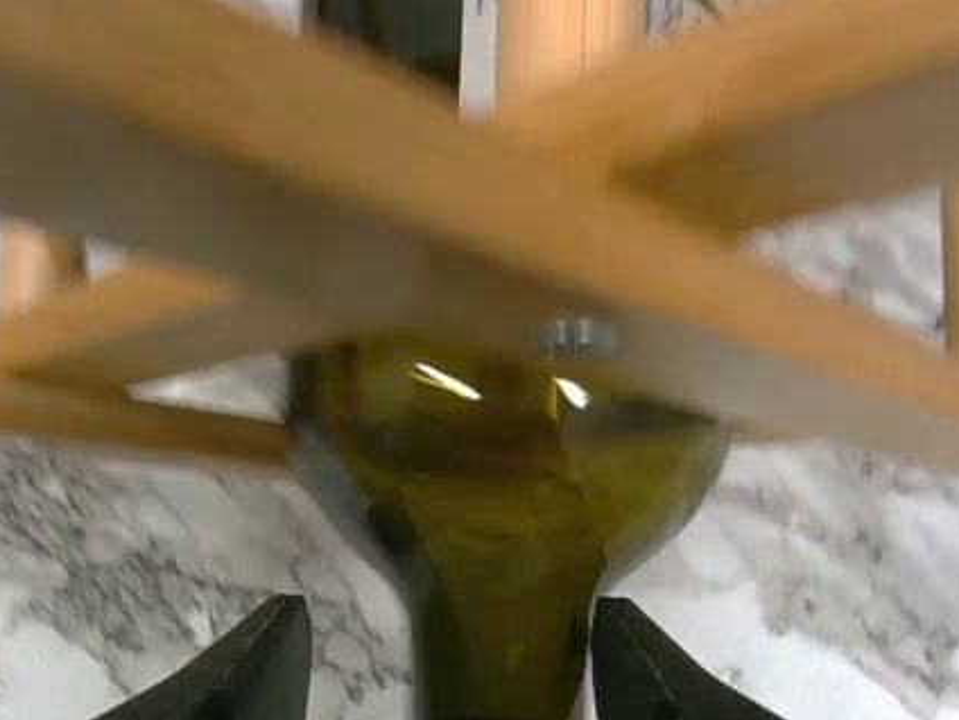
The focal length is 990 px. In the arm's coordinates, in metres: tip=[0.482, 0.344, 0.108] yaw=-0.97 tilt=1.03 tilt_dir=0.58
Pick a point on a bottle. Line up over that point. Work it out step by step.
Bottle: pixel (507, 481)
Where the gripper would land: (455, 617)
Offset right in the picture ≈ 0.007 m
Offset up in the picture ≈ 0.018 m
Picture right, in the arm's axes = (cos(yaw), sin(yaw)) = (cos(-0.97), sin(-0.97)) = (0.565, -0.825)
Picture up, in the arm's axes = (-sin(yaw), cos(yaw)) = (0.825, 0.565)
Move = offset right × picture right + offset up × picture up = 0.007 × (0.565, -0.825) + 0.018 × (0.825, 0.565) = (0.019, 0.004) m
Target = tip + move = (0.482, 0.344) + (0.019, 0.004) = (0.501, 0.348) m
Length of the move = √(0.019² + 0.004²) = 0.019 m
Already lined up (within 0.02 m)? 0.019 < 0.02, so yes
